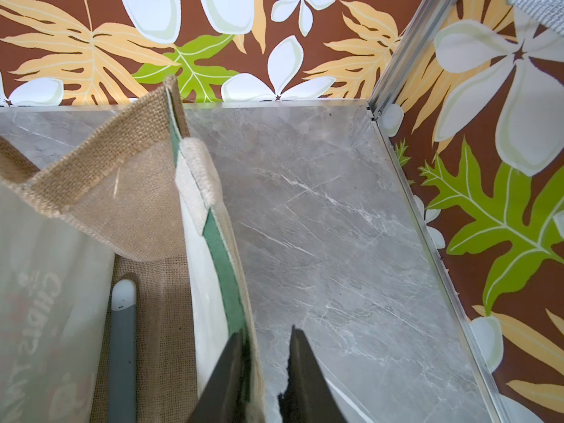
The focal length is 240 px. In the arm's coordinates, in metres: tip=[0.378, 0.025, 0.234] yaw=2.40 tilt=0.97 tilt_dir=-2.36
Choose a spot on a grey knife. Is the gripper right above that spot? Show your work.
Grey knife: at (123, 348)
Where the gripper would land: (261, 346)
Offset right in the image ≈ -0.138 m
Offset up in the image ≈ -0.002 m
Image right, in the arm's axes = (cos(yaw), sin(yaw)) = (cos(2.40), sin(2.40)) = (-0.737, 0.675)
Image up, in the arm's axes = (-sin(yaw), cos(yaw)) = (-0.675, -0.737)
Move = offset right × image right + offset up × image up = -0.138 × (-0.737, 0.675) + (-0.002) × (-0.675, -0.737) = (0.103, -0.092) m
Goal = tip + move = (0.378, 0.025) + (0.103, -0.092) = (0.481, -0.067) m
Length of the move = √(0.103² + (-0.092)²) = 0.138 m
Lined up (within 0.02 m)? 0.138 ≥ 0.02, so no
